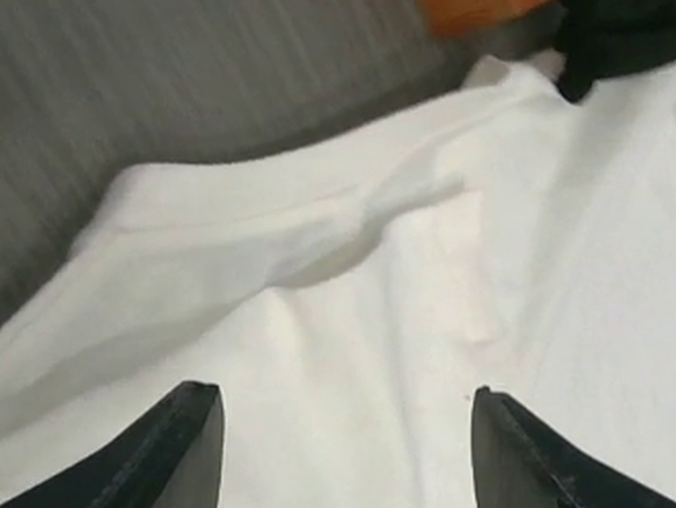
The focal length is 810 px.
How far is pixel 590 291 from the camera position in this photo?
41.0 centimetres

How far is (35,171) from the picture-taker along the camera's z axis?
0.837ft

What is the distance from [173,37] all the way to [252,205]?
0.063 meters

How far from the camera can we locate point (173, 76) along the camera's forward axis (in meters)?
0.282

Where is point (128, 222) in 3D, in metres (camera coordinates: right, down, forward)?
(-0.066, -0.010, 0.257)

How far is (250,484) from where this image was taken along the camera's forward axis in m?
0.294

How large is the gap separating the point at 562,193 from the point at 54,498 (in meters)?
0.341

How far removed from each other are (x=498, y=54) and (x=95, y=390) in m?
0.235

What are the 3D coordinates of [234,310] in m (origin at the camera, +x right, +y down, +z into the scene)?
(-0.036, 0.020, 0.285)

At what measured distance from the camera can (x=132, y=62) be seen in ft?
0.898

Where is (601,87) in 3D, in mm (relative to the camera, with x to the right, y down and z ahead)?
(133, -84, 407)

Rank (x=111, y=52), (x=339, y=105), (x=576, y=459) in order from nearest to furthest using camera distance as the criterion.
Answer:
(x=576, y=459) < (x=111, y=52) < (x=339, y=105)

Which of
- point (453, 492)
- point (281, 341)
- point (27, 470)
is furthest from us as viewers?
point (453, 492)

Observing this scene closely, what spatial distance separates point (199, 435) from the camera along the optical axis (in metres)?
0.125

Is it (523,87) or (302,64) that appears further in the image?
(523,87)

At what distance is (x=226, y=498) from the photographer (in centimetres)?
28.6

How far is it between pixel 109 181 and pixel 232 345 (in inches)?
2.73

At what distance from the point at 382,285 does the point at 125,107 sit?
12.0cm

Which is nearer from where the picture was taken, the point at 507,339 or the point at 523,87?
the point at 523,87

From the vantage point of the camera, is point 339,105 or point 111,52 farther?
point 339,105

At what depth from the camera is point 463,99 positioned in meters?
0.339

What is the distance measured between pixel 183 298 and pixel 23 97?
8.1 centimetres

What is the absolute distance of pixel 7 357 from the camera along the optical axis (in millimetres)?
241
